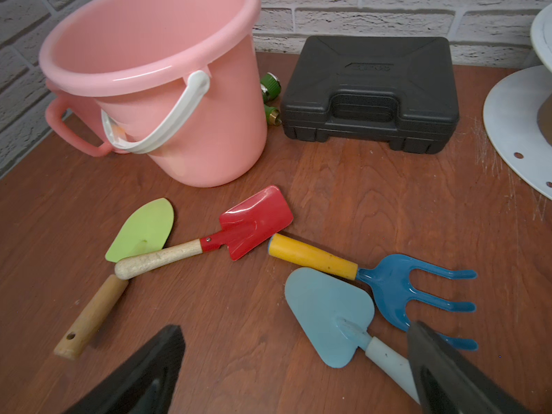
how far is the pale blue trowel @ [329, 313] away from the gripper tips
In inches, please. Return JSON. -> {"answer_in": 6.3}
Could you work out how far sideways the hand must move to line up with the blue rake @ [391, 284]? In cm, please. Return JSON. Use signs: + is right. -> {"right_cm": 9.8}
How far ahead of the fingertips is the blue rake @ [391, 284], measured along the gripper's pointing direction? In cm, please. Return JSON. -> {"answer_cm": 12.3}
